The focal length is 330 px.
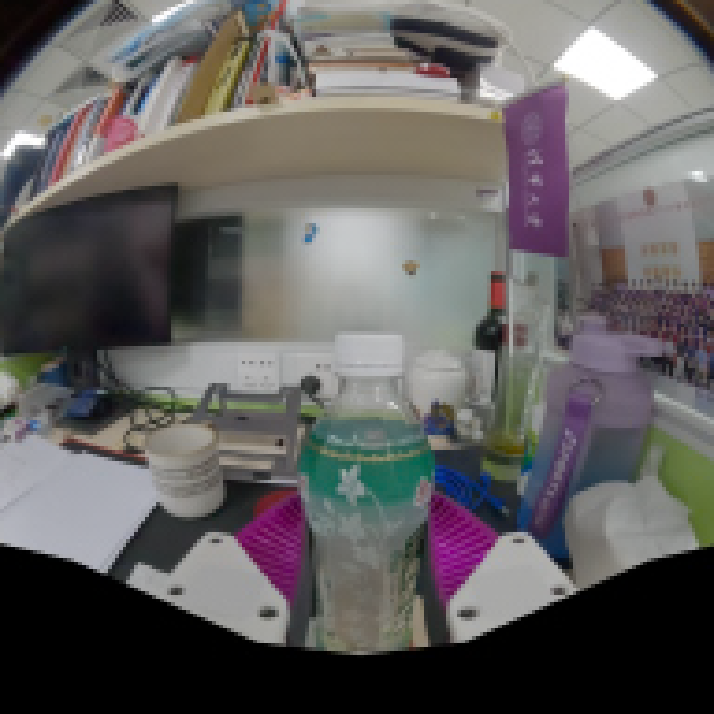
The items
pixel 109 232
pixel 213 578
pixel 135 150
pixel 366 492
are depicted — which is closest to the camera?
pixel 213 578

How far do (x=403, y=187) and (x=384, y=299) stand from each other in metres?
0.304

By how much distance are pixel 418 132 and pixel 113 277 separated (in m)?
0.818

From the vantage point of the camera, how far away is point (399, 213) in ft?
2.600

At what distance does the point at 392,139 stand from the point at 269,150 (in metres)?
0.262

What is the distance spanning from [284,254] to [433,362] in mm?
475

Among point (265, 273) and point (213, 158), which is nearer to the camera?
point (213, 158)

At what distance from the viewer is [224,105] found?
1.566ft

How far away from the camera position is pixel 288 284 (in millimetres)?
837

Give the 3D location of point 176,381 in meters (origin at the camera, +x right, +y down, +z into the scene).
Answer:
(-0.537, 0.071, 0.862)

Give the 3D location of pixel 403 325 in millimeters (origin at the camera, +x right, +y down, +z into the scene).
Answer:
(122, -83, 845)

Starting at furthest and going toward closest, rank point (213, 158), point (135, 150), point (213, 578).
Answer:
1. point (213, 158)
2. point (135, 150)
3. point (213, 578)

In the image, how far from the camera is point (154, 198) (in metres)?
0.668

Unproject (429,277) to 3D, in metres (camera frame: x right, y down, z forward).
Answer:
(0.189, -0.210, 0.821)

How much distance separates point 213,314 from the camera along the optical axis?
85.3cm

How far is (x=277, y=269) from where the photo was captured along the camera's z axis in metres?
0.831

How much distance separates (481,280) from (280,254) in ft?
1.779

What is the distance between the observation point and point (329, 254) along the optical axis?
0.821 meters

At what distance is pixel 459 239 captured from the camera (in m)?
0.797

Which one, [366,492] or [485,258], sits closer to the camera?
[366,492]

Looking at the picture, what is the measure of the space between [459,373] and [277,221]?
1.995 ft

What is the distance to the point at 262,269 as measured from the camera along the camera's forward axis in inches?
32.73

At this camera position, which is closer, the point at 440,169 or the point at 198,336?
the point at 440,169
